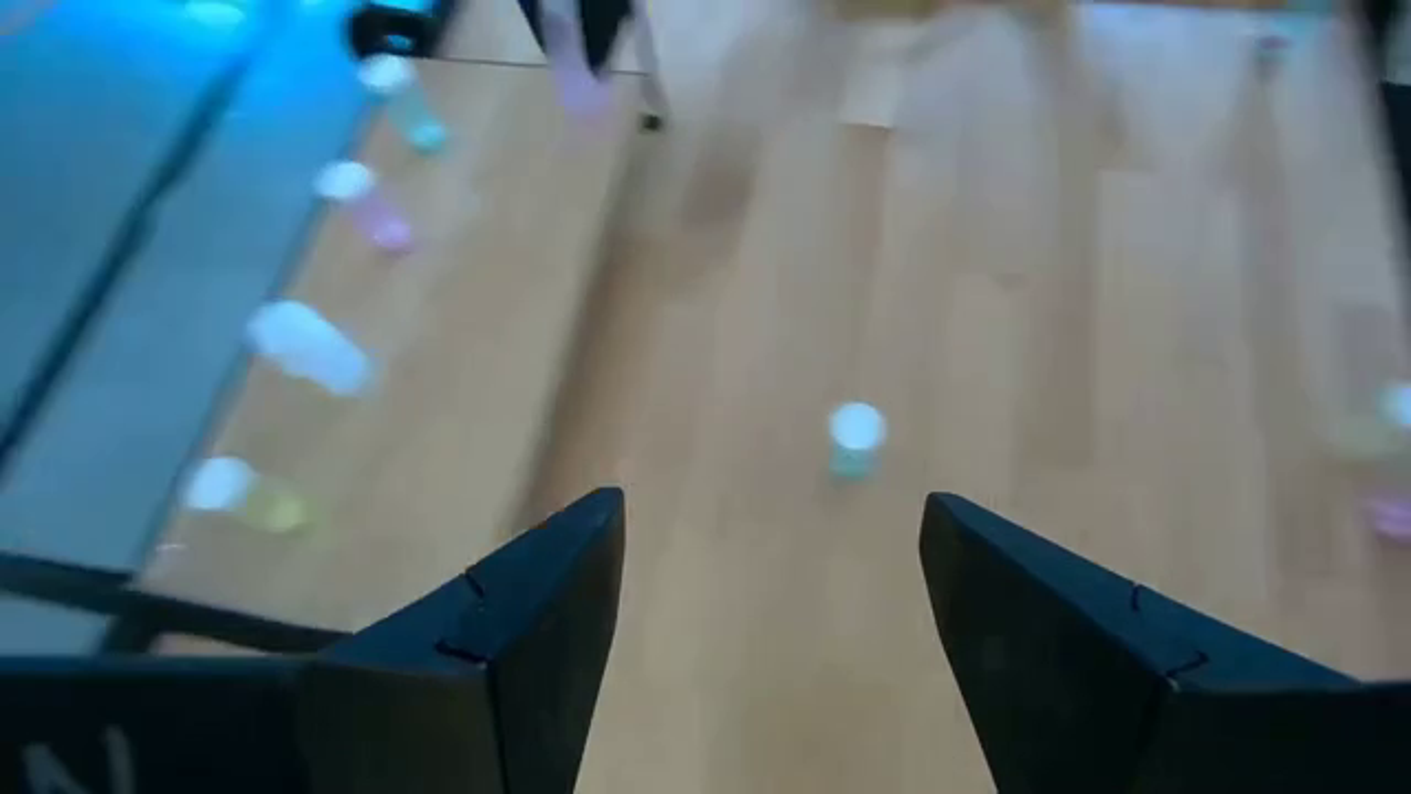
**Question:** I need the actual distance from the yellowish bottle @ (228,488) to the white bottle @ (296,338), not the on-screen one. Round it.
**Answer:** Around 3 in, point to point.

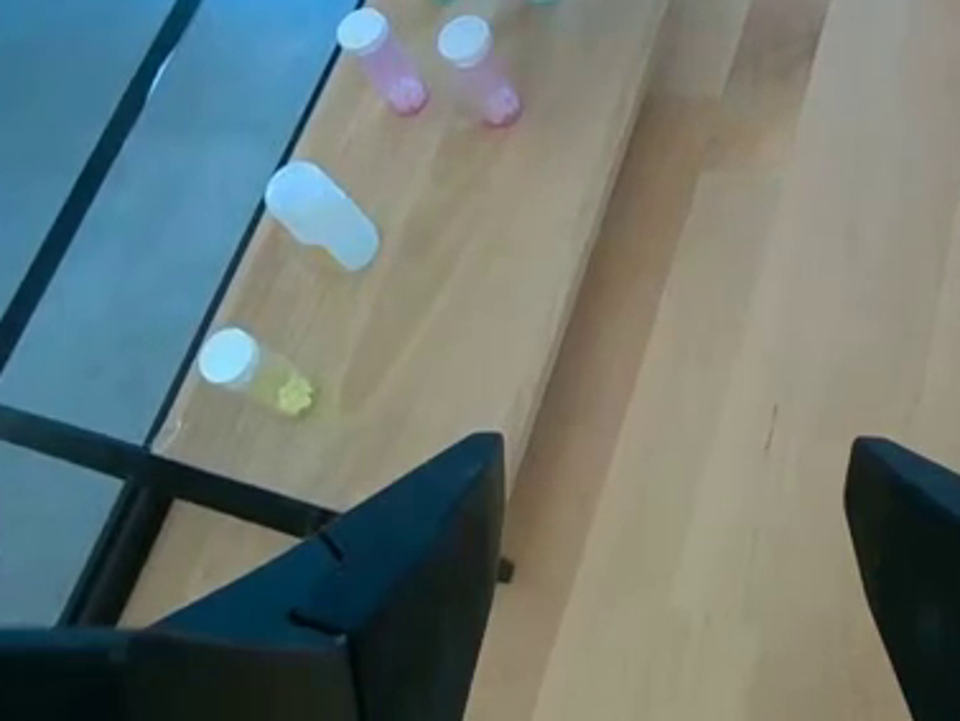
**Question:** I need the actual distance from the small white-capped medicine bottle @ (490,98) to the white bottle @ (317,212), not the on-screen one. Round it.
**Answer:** Around 4 in, point to point.

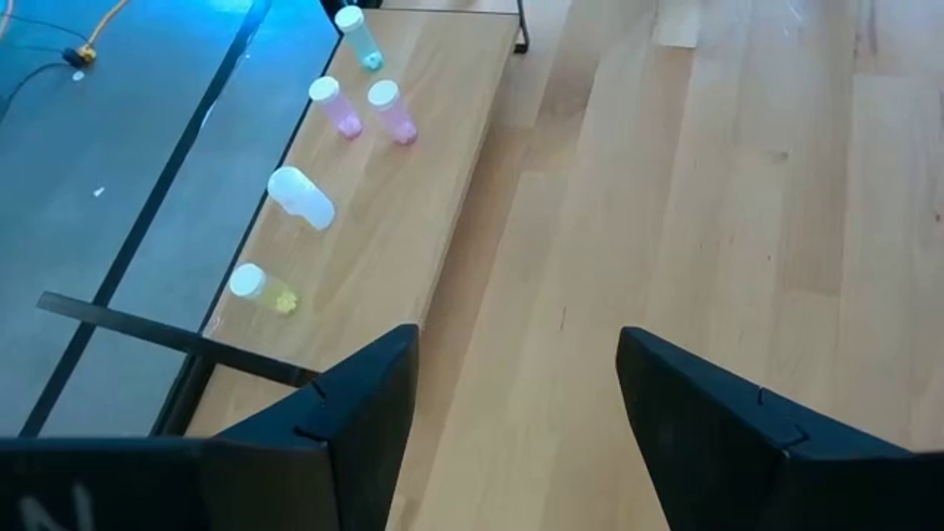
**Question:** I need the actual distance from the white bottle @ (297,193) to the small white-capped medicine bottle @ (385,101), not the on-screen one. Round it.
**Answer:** Around 4 in, point to point.

